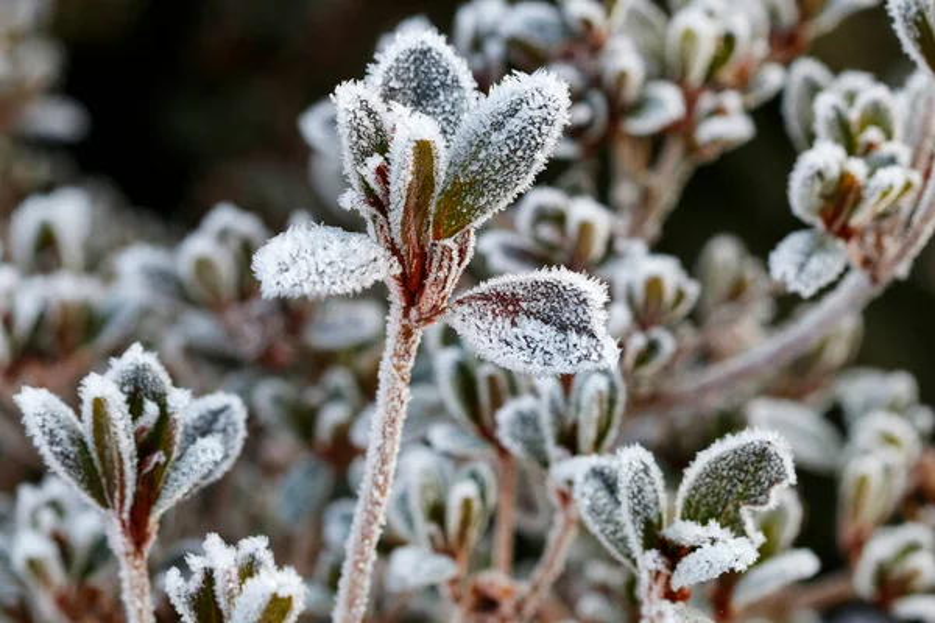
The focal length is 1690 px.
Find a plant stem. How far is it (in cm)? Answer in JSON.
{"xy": [505, 513], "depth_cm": 20.8}
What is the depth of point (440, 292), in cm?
16.1
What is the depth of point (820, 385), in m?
0.270
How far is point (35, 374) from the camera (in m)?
0.233
